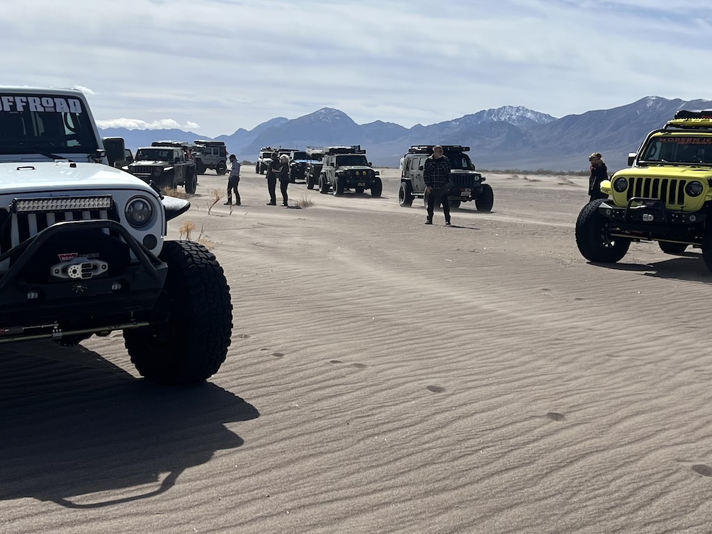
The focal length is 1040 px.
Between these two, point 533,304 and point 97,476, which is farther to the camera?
point 533,304

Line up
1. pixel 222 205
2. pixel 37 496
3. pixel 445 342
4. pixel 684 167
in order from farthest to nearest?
1. pixel 222 205
2. pixel 684 167
3. pixel 445 342
4. pixel 37 496

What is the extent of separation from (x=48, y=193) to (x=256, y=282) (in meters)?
6.07

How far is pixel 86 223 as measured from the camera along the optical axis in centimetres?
517

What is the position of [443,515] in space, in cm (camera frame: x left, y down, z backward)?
(-36, 104, -437)

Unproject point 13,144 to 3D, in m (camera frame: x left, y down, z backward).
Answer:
(2.19, -0.78, -6.56)

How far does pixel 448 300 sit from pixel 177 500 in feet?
20.3

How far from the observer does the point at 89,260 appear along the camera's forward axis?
524 cm

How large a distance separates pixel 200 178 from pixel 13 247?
142 feet

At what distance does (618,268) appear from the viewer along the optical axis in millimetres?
13692

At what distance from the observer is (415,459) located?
16.8 feet

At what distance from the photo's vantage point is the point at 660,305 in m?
10.5

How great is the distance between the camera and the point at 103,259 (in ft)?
17.4

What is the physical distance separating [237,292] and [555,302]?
320 centimetres

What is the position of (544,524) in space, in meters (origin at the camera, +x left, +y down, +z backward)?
(-0.77, 1.06, -4.31)

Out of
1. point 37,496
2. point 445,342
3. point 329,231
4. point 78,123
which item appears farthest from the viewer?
point 329,231

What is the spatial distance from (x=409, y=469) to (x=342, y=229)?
14476 millimetres

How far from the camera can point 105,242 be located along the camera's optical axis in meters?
5.32

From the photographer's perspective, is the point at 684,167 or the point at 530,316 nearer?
the point at 530,316

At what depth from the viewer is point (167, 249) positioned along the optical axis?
6092mm

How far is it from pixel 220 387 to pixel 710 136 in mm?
9539

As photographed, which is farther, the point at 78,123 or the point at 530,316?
the point at 530,316

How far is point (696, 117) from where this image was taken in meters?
15.4
